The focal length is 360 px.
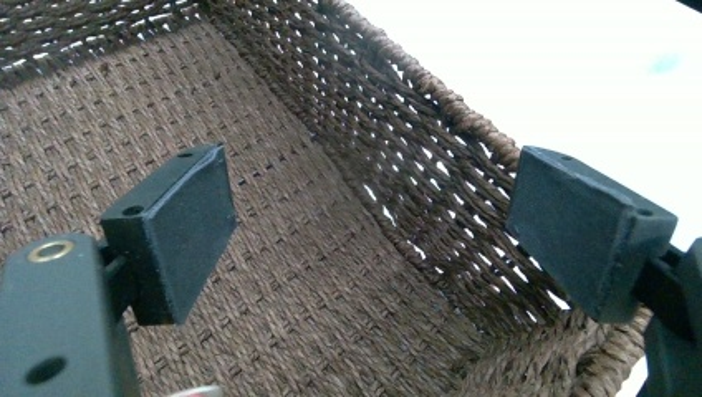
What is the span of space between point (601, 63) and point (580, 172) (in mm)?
403

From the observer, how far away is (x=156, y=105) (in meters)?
0.276

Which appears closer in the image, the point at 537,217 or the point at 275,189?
the point at 537,217

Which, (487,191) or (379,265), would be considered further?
(379,265)

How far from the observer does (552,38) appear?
15.77 inches

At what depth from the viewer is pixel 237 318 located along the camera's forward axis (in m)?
0.202

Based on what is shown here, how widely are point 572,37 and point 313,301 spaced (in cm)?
41.7

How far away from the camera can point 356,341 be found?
20.4 cm

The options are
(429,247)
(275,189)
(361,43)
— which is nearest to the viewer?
(361,43)

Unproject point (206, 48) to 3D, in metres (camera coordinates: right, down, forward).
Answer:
(-0.127, -0.132, 0.313)

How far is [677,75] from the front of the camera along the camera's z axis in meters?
0.391

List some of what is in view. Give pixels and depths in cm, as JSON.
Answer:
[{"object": "basket", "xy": [315, 273], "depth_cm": 22.2}]

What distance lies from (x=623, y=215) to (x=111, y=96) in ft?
1.064

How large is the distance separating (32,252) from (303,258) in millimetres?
166

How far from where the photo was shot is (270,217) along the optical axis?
0.782ft

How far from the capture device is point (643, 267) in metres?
0.070

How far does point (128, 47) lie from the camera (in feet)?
0.993

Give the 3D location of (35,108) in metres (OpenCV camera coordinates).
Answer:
(-0.231, -0.066, 0.261)
